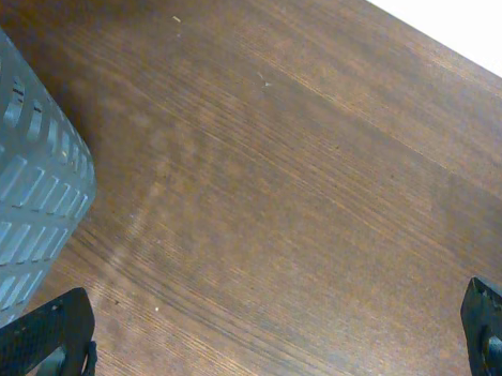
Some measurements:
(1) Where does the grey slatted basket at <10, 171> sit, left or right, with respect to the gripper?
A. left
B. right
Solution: A
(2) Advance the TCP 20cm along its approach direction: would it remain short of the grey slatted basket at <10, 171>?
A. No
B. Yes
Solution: A
